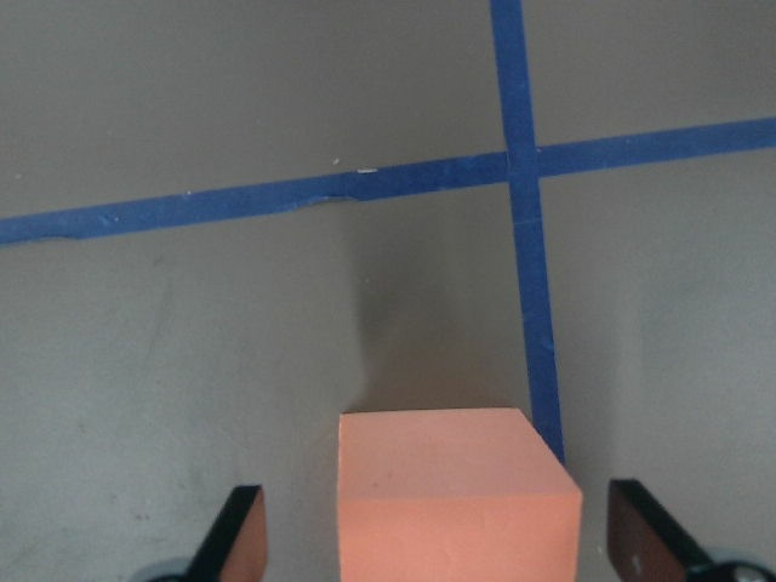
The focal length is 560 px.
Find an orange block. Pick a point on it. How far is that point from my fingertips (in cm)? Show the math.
Where the fingertips would meet: at (432, 495), depth ≈ 16.0 cm
Orange block: at (454, 496), depth ≈ 13.3 cm
Ahead = object depth − fingertip depth = 13.3 − 16.0 = -2.7 cm
Right of the fingertips ≈ 0.3 cm
Down from the fingertips ≈ -1.0 cm
Distance = √(ahead² + right² + down²) = √((-2.7)² + 0.3² + (-1.0)²) = 2.9 cm
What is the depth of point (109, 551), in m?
0.195
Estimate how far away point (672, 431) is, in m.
0.196
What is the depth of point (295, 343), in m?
0.186
